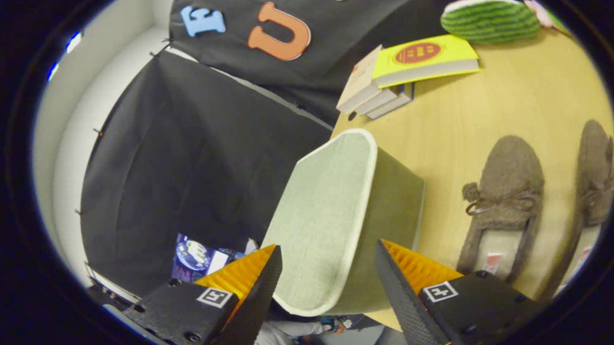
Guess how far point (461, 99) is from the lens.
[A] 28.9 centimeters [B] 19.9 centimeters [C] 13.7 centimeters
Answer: A
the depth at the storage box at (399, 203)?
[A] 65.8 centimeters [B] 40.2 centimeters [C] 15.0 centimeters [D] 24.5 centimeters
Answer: D
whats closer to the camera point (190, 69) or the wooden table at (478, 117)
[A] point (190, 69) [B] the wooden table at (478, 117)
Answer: B
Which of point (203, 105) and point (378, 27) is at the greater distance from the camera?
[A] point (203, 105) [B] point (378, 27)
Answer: A
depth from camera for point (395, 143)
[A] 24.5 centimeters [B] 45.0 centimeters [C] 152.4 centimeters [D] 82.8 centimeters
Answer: B
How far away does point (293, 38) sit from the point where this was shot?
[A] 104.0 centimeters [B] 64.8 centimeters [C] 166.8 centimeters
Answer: B
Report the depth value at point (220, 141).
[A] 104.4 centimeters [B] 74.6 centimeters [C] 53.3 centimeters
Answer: A
